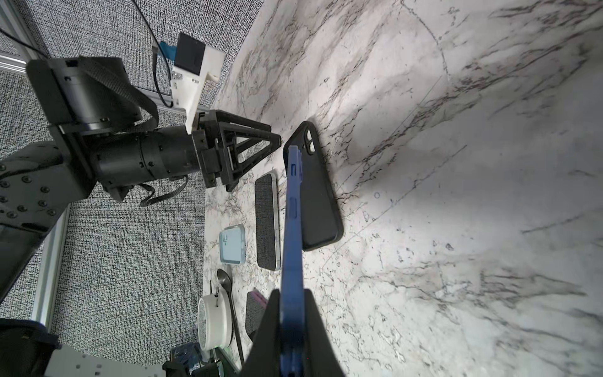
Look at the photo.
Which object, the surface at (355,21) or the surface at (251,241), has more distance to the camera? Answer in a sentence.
The surface at (251,241) sits farther back.
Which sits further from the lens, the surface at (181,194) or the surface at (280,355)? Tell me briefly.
Looks like the surface at (181,194).
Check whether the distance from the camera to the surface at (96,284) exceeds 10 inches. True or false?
True
